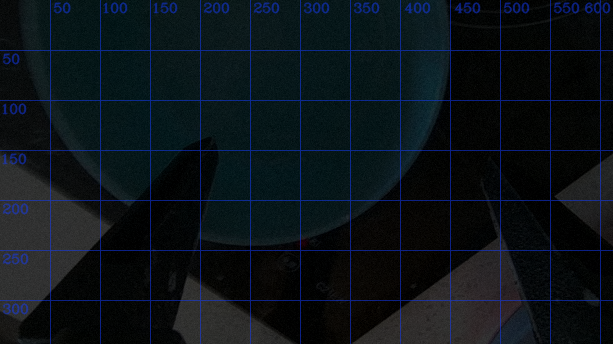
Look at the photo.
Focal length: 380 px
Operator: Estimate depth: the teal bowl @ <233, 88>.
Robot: ~15cm
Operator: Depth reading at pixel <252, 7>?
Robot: ~14cm
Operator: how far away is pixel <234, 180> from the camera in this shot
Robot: ~16cm
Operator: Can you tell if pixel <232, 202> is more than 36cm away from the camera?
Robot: No
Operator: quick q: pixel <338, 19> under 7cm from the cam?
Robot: No
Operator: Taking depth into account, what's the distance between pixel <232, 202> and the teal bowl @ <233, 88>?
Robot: ~5cm
